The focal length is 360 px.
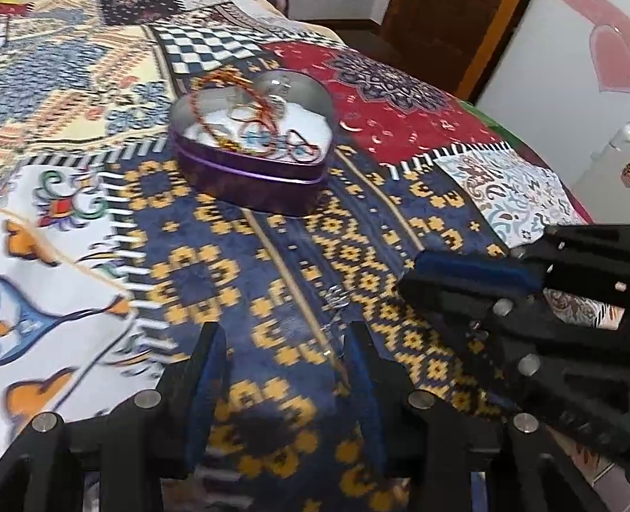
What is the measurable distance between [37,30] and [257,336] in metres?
0.529

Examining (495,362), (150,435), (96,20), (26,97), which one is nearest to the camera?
(150,435)

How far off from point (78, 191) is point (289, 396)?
158 millimetres

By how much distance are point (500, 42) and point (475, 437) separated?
1.218 meters

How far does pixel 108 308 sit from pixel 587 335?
187mm

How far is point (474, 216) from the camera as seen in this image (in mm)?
200

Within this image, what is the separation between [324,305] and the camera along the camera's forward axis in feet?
0.525

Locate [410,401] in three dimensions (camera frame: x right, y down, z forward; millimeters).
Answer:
(22, 34, 76)

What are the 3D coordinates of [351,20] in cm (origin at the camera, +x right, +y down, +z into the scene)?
(24.6, -141.2, 180.7)

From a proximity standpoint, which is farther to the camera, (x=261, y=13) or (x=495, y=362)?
(x=261, y=13)

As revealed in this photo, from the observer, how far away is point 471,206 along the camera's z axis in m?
0.203

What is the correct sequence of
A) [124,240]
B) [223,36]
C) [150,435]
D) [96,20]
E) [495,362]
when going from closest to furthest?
1. [150,435]
2. [495,362]
3. [124,240]
4. [223,36]
5. [96,20]

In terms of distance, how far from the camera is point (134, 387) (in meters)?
0.108

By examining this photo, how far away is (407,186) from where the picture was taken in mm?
206

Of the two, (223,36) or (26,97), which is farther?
(223,36)

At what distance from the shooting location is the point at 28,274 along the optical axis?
0.125 m

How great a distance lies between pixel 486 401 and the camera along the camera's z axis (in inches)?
5.41

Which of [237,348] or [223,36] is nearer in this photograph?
[237,348]

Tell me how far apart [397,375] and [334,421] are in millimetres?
52

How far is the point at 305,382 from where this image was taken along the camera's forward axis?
0.138 meters

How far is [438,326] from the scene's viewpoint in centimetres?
15.4

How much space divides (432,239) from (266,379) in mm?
114

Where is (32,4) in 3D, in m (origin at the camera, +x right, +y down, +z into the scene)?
(-0.520, -0.471, 0.378)
